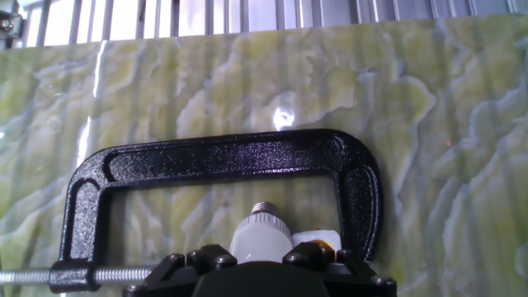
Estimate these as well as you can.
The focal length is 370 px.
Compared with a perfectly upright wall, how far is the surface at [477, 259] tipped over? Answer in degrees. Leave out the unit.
90
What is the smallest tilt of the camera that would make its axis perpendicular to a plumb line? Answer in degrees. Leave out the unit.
73
